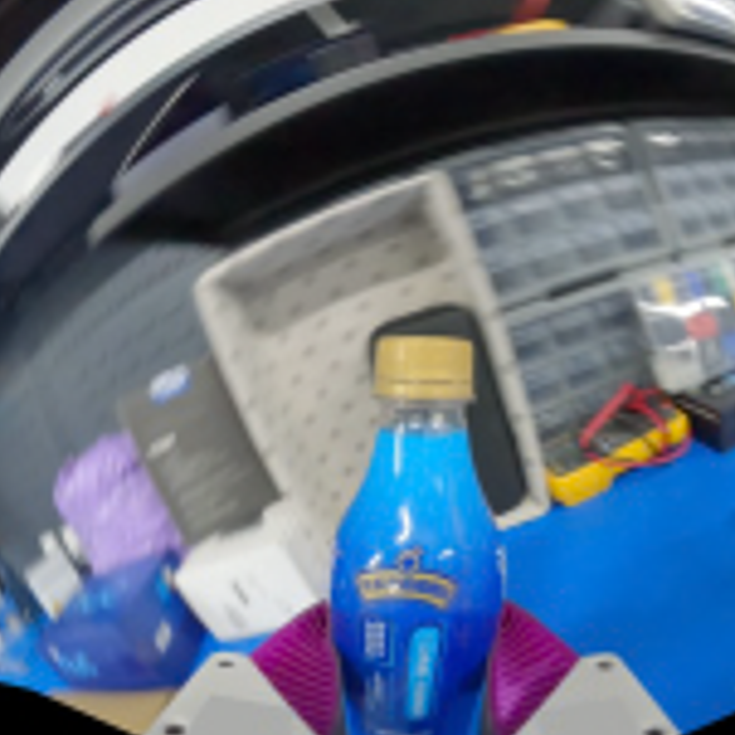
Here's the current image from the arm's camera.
distance from the blue counter located at <693, 576> to the bottle located at <421, 615> is roughly 26.4 cm
From the viewpoint of this photo, the blue counter located at <693, 576> is 20.9 cm away.
The z-distance from the camera to the spot at pixel <275, 167> is 43.6 cm.
The straight-line distance between the spot at pixel <80, 260> and the spot at pixel <503, 192> is 76.4 cm.
The scene depth at the bottle located at <421, 615> is 9.0 cm.
Comparing how far the spot at pixel <372, 182> and the spot at pixel <557, 153> are from the camera, the farther is the spot at pixel <372, 182>.
The picture puts the spot at pixel <503, 192> at a depth of 42.3 cm.
